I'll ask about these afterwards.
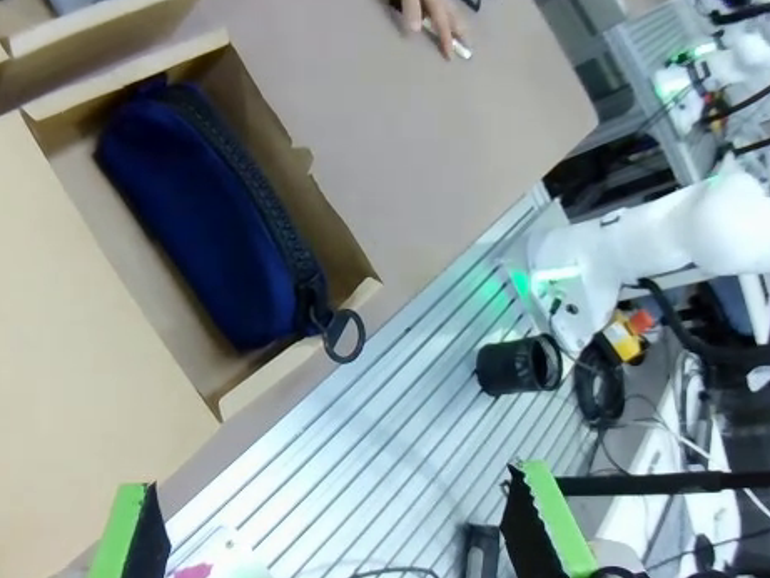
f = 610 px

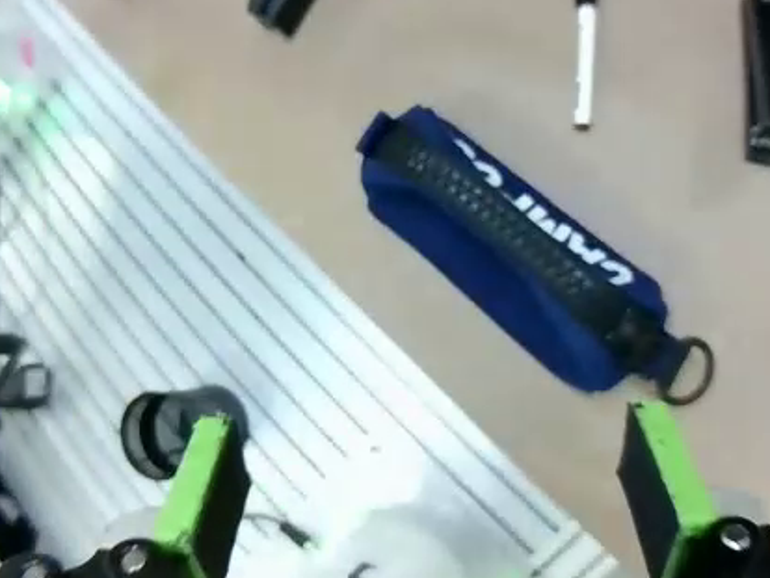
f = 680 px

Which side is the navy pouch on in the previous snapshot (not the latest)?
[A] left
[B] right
[A]
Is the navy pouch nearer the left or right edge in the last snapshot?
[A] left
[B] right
[B]
